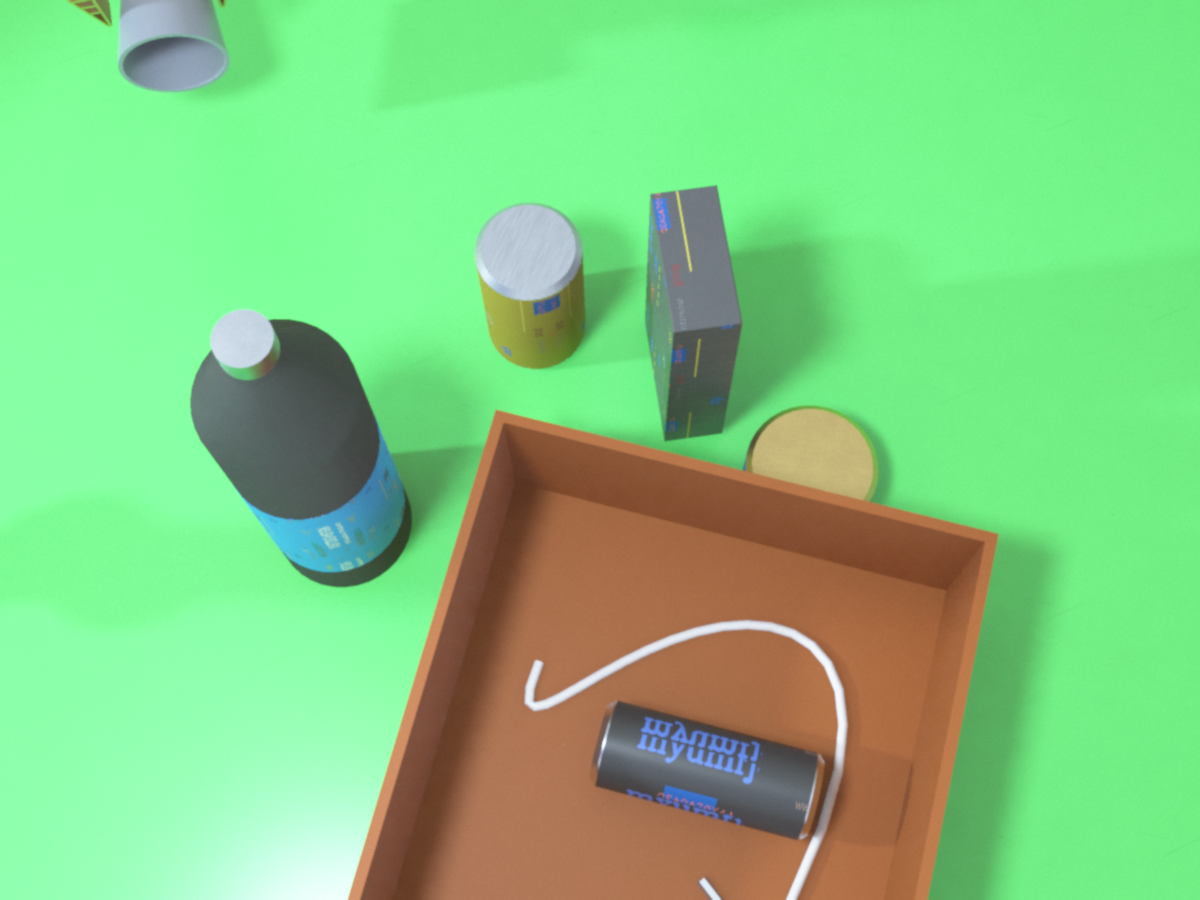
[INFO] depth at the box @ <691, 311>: 92cm.
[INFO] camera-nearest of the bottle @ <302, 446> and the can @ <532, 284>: The bottle.
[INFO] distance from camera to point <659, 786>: 97cm.
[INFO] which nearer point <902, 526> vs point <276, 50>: Point <902, 526>.
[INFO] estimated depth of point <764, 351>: 111cm.
